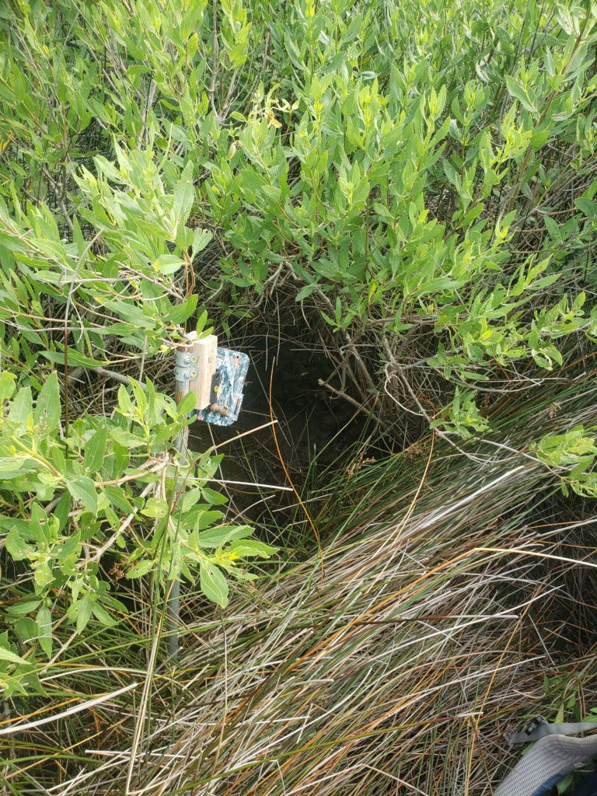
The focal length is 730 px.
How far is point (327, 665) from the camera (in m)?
1.248
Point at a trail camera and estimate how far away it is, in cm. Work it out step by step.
Location: (211, 378)
Edge pixels: (193, 332), (231, 424)
Span in pixels = √((231 − 193)² + (424 − 332)²) = 100 px
True span ≈ 15.0 cm
Depth = focal length × true span ÷ span in pixels = 730 × 15.0 ÷ 100 = 109.5 cm
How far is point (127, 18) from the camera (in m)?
1.265
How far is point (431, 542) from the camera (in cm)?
146.5
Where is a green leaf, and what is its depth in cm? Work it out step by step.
Location: (47, 406)
Edge pixels: (43, 436), (54, 371)
Span in pixels = √((54 − 43)² + (436 − 371)²) = 66 px
True span ≈ 8.4 cm
Depth = focal length × true span ÷ span in pixels = 730 × 8.4 ÷ 66 = 92.9 cm
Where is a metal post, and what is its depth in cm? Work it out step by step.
Location: (183, 451)
Edge pixels: (170, 656), (187, 343)
Span in pixels = √((187 − 170)² + (656 − 343)²) = 313 px
True span ≈ 47.5 cm
Depth = focal length × true span ÷ span in pixels = 730 × 47.5 ÷ 313 = 110.8 cm
